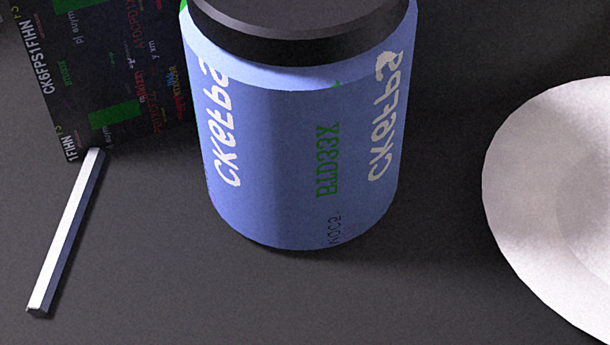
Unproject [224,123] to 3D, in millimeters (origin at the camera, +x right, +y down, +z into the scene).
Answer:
(-28, -17, 279)

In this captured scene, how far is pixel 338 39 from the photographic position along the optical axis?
24.5cm

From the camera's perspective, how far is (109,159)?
362mm

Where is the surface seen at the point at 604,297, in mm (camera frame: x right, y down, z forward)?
(112, 47, 303)

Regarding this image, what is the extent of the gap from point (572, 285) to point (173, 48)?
0.18 meters

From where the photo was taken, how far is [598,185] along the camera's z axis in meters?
0.34

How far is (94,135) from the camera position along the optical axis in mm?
356

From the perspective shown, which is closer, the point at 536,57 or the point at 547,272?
the point at 547,272

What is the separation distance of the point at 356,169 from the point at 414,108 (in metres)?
0.10

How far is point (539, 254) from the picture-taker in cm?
31.3

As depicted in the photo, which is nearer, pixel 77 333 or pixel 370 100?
pixel 370 100

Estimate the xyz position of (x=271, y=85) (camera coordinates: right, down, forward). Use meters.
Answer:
(-0.010, -0.027, 0.255)

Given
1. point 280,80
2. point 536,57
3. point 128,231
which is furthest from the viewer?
point 536,57

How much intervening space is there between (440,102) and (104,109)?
15.0 cm

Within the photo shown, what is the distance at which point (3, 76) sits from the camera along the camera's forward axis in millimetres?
397

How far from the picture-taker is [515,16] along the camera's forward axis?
1.110ft

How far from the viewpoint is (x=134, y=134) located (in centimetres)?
36.5

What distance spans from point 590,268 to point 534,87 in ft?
0.33

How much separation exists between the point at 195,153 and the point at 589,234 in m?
0.17

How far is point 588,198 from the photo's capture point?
1.115 feet

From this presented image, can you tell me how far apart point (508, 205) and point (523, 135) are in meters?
0.04

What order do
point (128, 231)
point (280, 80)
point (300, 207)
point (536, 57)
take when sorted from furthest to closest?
1. point (536, 57)
2. point (128, 231)
3. point (300, 207)
4. point (280, 80)

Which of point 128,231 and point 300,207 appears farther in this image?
point 128,231
